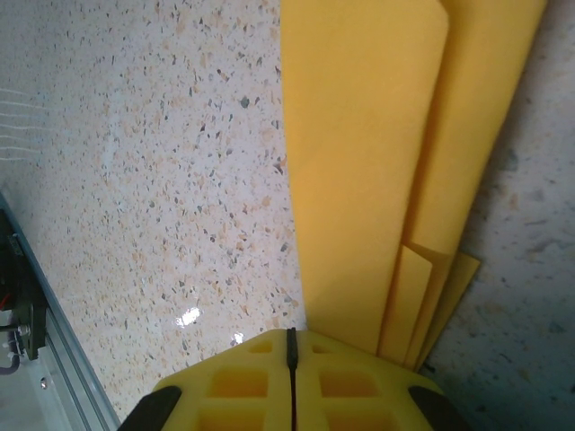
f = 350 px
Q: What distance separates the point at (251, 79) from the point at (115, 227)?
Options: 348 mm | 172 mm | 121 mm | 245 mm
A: 121 mm
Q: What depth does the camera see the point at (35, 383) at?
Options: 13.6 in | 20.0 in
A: 13.6 in
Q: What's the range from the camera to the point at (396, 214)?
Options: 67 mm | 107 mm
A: 67 mm
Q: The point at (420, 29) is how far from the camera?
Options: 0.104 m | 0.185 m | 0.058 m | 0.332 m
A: 0.058 m
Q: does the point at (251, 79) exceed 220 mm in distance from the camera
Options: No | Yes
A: No
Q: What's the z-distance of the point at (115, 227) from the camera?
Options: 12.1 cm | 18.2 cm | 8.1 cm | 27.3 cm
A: 18.2 cm
